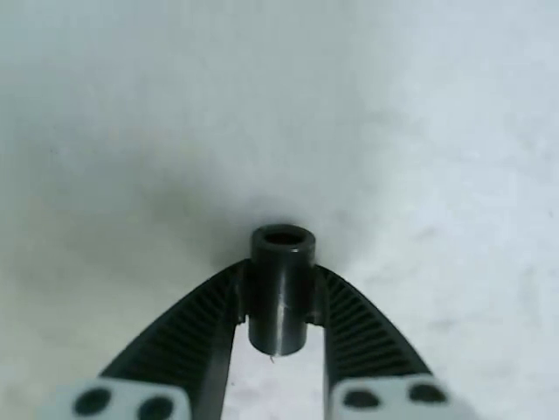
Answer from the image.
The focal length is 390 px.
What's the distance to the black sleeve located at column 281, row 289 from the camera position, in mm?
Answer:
118 mm
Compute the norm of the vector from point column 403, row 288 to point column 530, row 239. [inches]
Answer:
1.8 in
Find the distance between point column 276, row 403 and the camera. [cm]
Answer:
17.0 cm
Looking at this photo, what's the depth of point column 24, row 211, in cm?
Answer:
12.9 cm
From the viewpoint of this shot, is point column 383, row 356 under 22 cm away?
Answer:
Yes
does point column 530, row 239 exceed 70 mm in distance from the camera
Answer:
Yes
